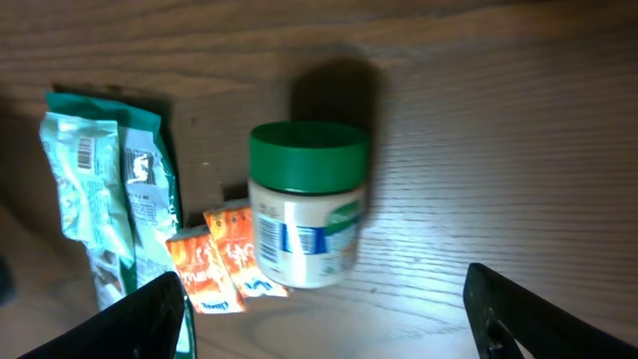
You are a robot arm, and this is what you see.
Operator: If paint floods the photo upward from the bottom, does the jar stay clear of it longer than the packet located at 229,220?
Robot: Yes.
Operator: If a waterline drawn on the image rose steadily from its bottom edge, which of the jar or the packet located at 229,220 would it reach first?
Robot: The packet.
